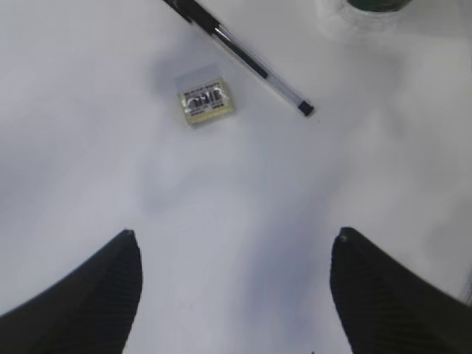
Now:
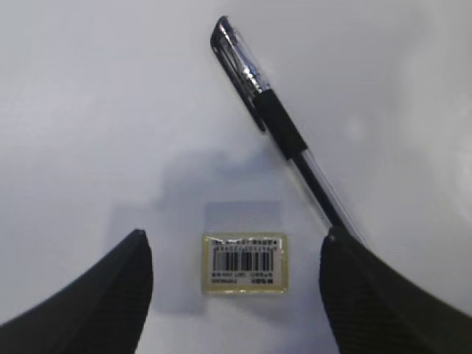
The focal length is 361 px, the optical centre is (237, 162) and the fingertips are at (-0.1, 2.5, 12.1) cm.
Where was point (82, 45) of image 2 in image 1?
out of view
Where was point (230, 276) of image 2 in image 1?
[200, 109]
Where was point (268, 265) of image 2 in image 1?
[218, 97]
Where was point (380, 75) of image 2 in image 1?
out of view
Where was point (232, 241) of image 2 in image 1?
[194, 90]
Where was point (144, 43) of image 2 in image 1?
out of view
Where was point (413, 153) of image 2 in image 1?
out of view
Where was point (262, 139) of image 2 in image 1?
[192, 28]
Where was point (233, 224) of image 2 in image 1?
[192, 81]
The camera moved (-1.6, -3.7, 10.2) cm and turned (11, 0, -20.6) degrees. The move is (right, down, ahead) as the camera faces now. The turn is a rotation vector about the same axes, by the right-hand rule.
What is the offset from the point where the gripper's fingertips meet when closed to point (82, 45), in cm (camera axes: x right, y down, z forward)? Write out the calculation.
Match in image 1: out of view, so can't triangulate
Depth by eye ≈ 16.5 cm
Right of the camera = (x - centre x) · depth / focal length = (82 - 237) · 16.5 / 361 = -7.1 cm
Down from the camera = (y - centre y) · depth / focal length = (45 - 162) · 16.5 / 361 = -5.3 cm
From the fingertips = (right, down, depth) - fingertips = (-7.1, -5.3, 16.5) - (-0.1, 2.5, 12.1) = (-7.0, -7.8, 4.4) cm
Between the fingers? no
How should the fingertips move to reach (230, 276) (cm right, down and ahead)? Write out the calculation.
Match in image 1: (200, 109)
Lens distortion: small
With the camera's turn undone = (200, 109) rotated by (-11, 0, 20.6) degrees = (209, 168)
Disparity in y = 168 - 276 = -108 px
Pixels from centre = 168 - 162 = 6 px
Depth = (focal length · move down - pixels from centre · move ahead) / disparity = (361 · (-3.7) - 6 · 10.2) / (-108) = (-1335.7 - 61.2) / (-108) = -1396.9 / (-108) = 12.9 cm
Right of the camera = (x - centre x) · depth / focal length = (230 - 237) · 12.9 / 361 = -0.3 cm
Down from the camera = (y - centre y) · depth / focal length = (276 - 162) · 12.9 / 361 = 4.1 cm
From the fingertips = (right, down, depth) - fingertips = (-0.3, 4.1, 12.9) - (-0.1, 2.5, 12.1) = (-0.2, 1.6, 0.8) cm
Between the fingers? maybe
